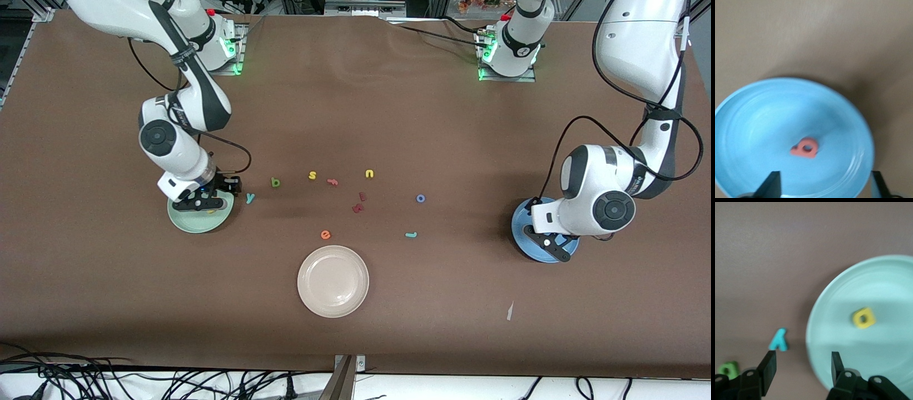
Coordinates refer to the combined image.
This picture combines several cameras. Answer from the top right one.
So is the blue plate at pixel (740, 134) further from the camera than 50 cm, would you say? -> no
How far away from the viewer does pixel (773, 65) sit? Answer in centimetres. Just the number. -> 22
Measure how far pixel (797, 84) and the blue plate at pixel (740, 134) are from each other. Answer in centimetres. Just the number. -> 10
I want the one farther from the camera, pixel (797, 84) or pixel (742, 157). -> pixel (742, 157)
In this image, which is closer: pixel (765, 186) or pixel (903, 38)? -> pixel (765, 186)
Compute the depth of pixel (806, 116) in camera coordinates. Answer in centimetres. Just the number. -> 23
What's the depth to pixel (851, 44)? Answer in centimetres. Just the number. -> 20
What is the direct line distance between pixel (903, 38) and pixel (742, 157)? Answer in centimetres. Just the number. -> 24
